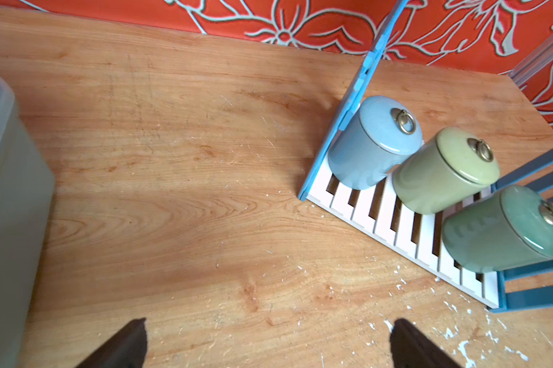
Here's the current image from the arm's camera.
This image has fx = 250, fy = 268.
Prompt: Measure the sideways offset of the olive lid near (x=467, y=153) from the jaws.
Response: Right: 227 millimeters

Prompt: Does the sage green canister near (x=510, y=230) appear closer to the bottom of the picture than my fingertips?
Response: No

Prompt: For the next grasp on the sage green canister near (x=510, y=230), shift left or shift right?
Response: Right

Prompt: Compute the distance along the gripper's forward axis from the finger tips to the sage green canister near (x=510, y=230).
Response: 155 millimeters

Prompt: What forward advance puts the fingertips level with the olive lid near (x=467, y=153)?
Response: 202 millimeters

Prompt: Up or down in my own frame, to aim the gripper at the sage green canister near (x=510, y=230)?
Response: Down

